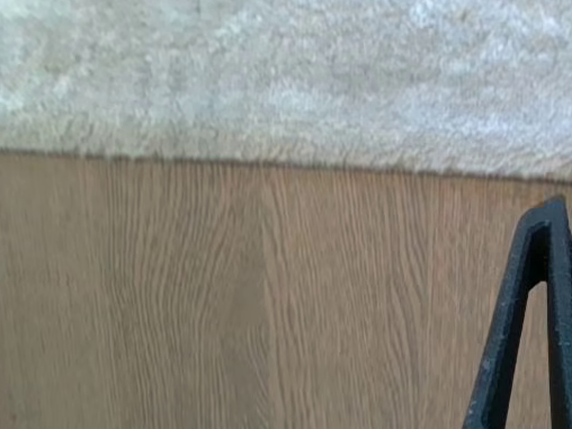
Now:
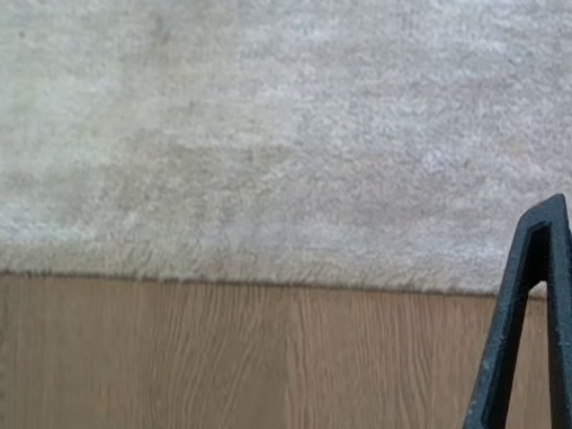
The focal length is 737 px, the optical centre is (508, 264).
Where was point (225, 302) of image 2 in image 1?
[187, 183]
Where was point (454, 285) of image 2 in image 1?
[451, 165]
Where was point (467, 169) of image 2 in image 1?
[466, 23]
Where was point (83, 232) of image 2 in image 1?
[9, 101]
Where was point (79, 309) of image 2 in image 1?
[20, 189]
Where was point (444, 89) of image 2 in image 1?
out of view
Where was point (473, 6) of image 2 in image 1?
out of view
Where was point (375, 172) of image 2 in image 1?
[352, 27]
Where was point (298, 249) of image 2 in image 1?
[266, 122]
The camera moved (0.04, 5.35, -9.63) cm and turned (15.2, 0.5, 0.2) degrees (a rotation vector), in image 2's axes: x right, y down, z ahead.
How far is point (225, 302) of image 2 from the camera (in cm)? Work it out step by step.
Match in image 1: (187, 183)
Lens distortion: small
With the camera's turn undone = (187, 183) rotated by (-15.2, -0.5, -0.2) degrees = (177, 381)
Disparity in y = 381 - 302 = 79 px
Pixels from centre = 381 - 264 = 117 px
Depth = (focal length × move down - pixels from centre × move ahead) / disparity = (737 × 5.35 - 117 × (-9.63)) / 79 = (3942.95 - (-1126.71)) / 79 = 5069.66 / 79 = 64.2 cm
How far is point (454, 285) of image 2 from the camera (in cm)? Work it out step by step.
Match in image 1: (451, 165)
Lens distortion: small
With the camera's turn undone = (451, 165) rotated by (-15.2, -0.5, -0.2) degrees = (444, 362)
Disparity in y = 362 - 285 = 77 px
Pixels from centre = 362 - 264 = 98 px
Depth = (focal length × move down - pixels from centre × move ahead) / disparity = (737 × 5.35 - 98 × (-9.63)) / 77 = (3942.95 - (-943.74)) / 77 = 4886.69 / 77 = 63.5 cm
